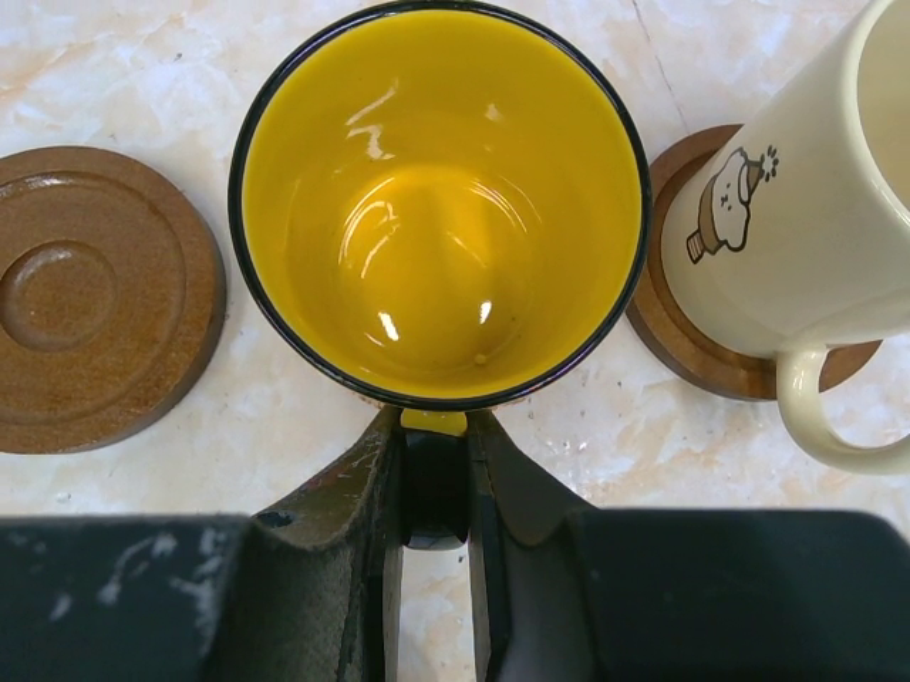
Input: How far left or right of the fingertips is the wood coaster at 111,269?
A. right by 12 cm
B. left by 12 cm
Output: B. left by 12 cm
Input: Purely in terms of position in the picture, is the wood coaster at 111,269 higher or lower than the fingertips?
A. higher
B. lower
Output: A. higher
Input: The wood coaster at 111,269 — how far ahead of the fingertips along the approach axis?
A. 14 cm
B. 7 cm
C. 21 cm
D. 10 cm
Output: B. 7 cm
